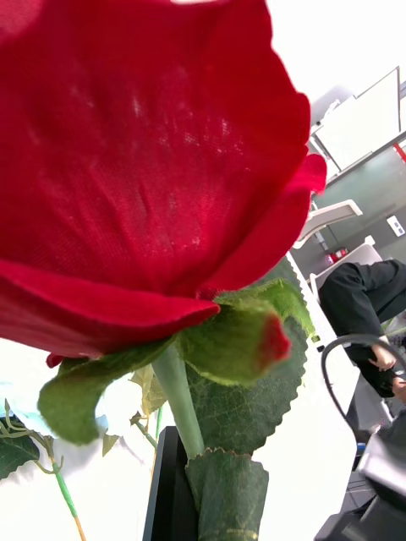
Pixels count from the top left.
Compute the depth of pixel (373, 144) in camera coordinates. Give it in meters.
3.13
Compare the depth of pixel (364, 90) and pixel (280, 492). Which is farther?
pixel (364, 90)
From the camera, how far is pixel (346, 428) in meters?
0.85
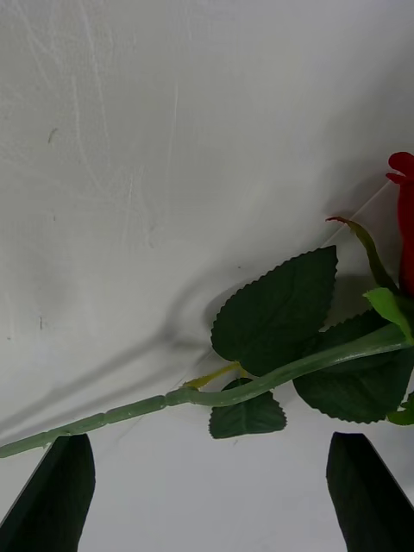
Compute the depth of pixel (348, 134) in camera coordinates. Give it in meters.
0.10
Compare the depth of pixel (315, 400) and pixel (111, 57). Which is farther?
pixel (315, 400)
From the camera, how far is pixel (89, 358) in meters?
0.14
